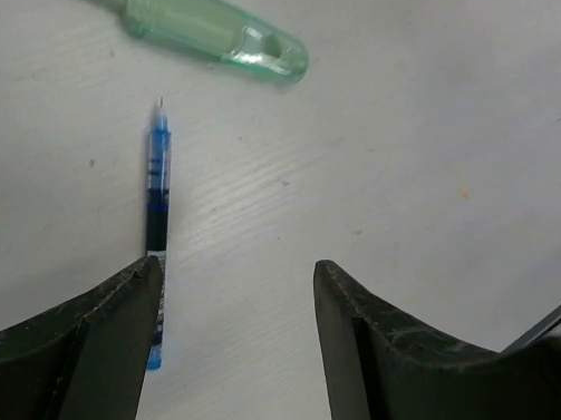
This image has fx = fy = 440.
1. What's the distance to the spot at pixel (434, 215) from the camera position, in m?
0.29 m
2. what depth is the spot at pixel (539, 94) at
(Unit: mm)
318 mm
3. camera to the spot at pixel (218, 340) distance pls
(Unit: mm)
222 mm
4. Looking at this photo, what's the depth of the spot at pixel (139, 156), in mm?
187 mm
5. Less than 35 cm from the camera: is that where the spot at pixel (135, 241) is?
yes
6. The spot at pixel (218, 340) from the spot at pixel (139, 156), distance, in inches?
4 in
